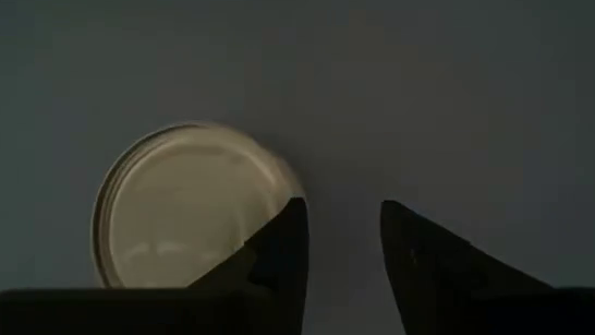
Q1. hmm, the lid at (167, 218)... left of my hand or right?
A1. Left

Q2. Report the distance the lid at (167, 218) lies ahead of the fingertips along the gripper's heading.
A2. About 1.5 centimeters

